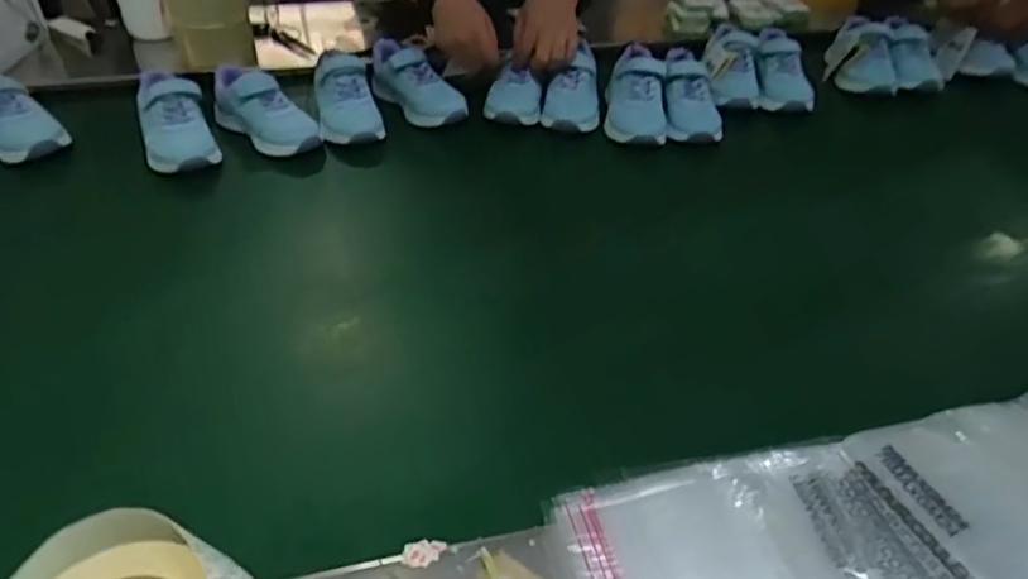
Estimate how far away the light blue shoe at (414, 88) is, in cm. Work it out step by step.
Edge pixels: (377, 40), (453, 123)
Actual span parallel to the image plane ≈ 15.3 cm
Span in pixels = √((453 − 377)² + (123 − 40)²) = 113 px
Focal length ≈ 710 px
Depth = focal length × actual span ÷ span in pixels = 710 × 15.3 ÷ 113 = 96.1 cm
